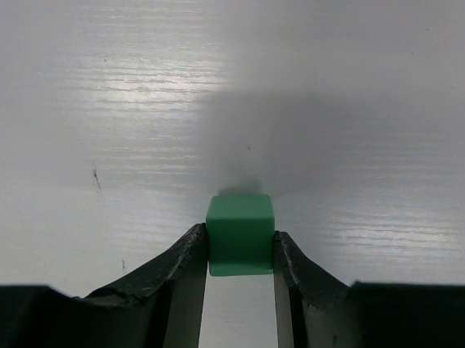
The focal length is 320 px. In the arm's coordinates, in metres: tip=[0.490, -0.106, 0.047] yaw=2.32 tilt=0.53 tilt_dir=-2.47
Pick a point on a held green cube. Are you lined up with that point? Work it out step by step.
Held green cube: pixel (240, 233)
Spot straight below the gripper: (241, 235)
Error right in the picture ≈ 0.000 m
Error up in the picture ≈ 0.004 m
Picture right, in the arm's axes = (cos(yaw), sin(yaw)) = (cos(2.32), sin(2.32)) = (-0.681, 0.732)
Picture up, in the arm's axes = (-sin(yaw), cos(yaw)) = (-0.732, -0.681)
Move = error right * picture right + error up * picture up = 0.000 * (-0.681, 0.732) + 0.004 * (-0.732, -0.681) = (-0.003, -0.003) m
Target = tip + move = (0.490, -0.106) + (-0.003, -0.003) = (0.487, -0.109) m
Distance to move = sqrt((-0.003)^2 + (-0.003)^2) = 0.004 m
Lined up (within 0.02 m)? 0.004 < 0.02, so yes
